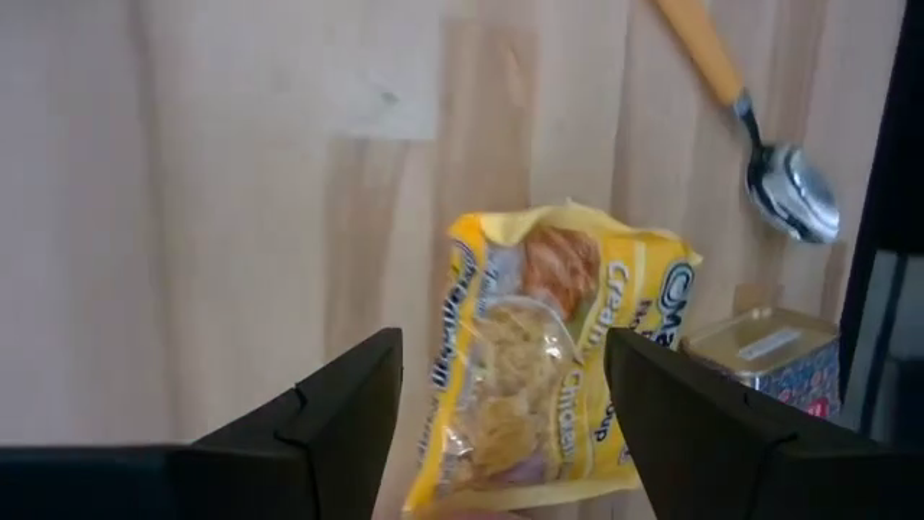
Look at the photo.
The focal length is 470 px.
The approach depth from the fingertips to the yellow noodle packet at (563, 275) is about 6 cm.
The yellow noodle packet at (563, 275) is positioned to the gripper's right.
